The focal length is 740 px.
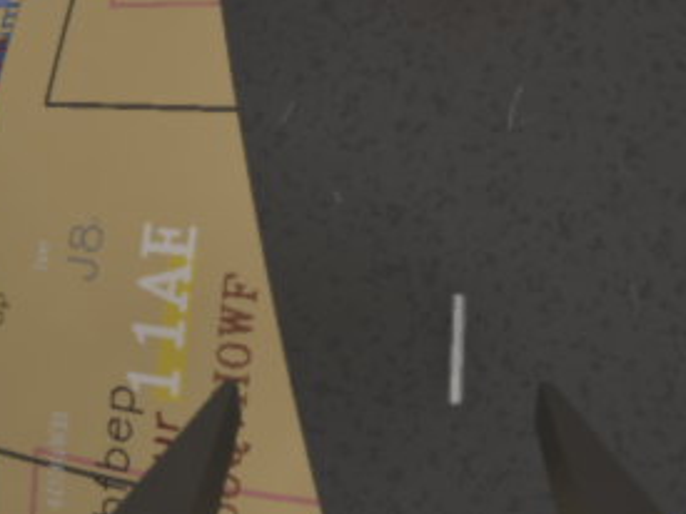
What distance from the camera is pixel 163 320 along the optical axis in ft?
0.793

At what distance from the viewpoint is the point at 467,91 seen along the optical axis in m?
0.235

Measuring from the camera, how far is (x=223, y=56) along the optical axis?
0.254 metres

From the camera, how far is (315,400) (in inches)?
8.96

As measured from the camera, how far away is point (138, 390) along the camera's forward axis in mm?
239

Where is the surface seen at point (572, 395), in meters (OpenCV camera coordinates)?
(0.068, 0.043, 0.214)

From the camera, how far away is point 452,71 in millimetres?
237

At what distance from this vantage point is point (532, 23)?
0.235m

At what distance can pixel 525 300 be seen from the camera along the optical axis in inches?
8.70

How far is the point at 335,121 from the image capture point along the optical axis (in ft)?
0.793
